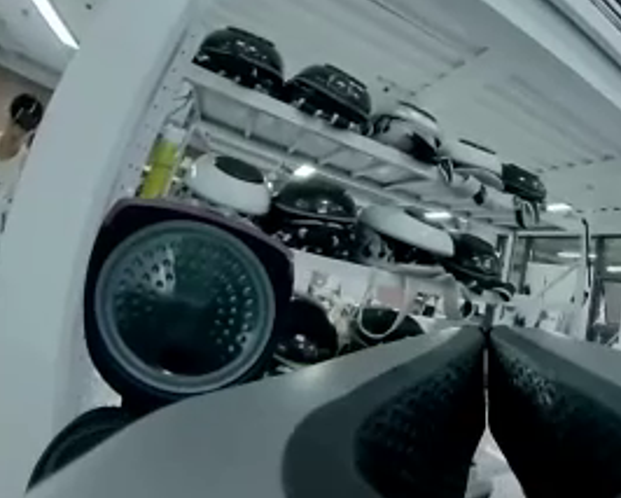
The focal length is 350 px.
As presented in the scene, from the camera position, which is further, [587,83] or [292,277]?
[587,83]

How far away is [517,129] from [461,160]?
1982 millimetres

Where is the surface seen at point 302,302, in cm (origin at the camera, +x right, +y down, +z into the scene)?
(-3.4, 20.1, 143.0)

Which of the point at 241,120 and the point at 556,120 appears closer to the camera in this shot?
the point at 241,120

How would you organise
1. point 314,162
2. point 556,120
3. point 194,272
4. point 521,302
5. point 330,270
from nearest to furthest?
point 194,272 < point 330,270 < point 521,302 < point 314,162 < point 556,120

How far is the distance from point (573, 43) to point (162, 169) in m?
1.964

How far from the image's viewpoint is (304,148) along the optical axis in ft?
5.378

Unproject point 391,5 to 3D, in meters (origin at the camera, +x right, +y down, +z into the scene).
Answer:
(0.364, -1.425, 1.775)

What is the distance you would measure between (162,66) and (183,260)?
2.556 ft

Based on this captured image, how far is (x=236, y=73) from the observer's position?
1.086 meters

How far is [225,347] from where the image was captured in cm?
55.3

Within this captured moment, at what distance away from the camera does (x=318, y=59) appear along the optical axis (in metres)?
2.780

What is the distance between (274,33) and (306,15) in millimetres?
475

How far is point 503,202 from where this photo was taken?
51.72 inches

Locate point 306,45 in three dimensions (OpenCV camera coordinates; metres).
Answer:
(-0.133, -1.561, 2.617)

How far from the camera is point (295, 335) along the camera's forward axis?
4.306ft

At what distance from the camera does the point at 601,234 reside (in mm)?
4355

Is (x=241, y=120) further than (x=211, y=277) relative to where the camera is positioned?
Yes

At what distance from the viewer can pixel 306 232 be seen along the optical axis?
1.185 metres

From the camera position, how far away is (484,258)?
1.384m

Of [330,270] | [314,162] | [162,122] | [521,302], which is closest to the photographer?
[162,122]

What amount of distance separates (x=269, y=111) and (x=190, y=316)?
79.6 cm

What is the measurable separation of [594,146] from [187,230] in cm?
340.8
